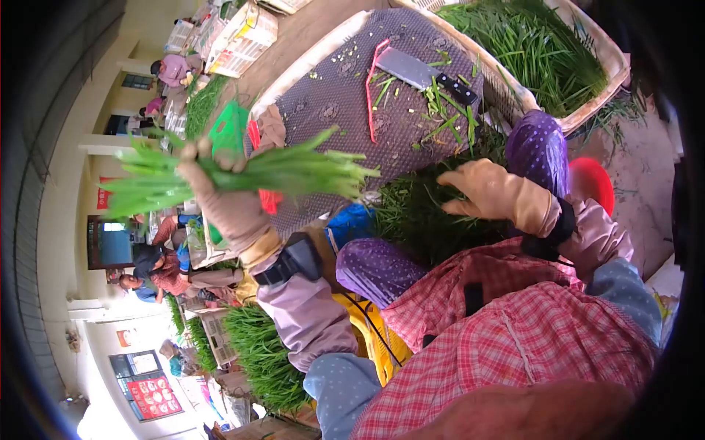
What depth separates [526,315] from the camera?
0.563ft

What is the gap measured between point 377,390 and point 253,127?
81.9 cm

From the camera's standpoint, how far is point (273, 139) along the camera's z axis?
2.079 feet

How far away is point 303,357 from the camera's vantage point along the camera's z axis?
0.261m

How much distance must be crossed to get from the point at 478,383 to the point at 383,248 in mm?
389

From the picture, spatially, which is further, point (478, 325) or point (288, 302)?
point (288, 302)

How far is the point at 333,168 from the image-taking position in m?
0.313

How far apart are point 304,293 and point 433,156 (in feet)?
1.147

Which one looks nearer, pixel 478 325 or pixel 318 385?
pixel 478 325

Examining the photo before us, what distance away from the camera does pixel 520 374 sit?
102 mm

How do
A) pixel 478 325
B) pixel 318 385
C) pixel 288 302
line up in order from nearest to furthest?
pixel 478 325 → pixel 318 385 → pixel 288 302

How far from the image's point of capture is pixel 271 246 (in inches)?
11.18

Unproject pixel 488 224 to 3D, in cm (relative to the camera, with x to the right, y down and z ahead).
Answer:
(35.8, 2.4, 48.5)

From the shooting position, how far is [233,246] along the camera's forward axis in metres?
0.259

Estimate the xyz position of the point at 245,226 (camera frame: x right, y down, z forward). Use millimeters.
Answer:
(-120, 14, 254)

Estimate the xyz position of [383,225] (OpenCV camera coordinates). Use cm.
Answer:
(14.5, 3.9, 85.0)

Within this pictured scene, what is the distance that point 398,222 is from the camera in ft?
2.428

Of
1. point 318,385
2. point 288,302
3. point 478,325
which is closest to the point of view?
point 478,325

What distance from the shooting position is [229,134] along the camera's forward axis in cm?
118.3

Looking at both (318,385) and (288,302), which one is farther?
(288,302)

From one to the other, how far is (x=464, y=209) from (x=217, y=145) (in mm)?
1351

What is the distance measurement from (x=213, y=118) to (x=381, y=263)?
2396 millimetres

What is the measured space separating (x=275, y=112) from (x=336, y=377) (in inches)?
28.98
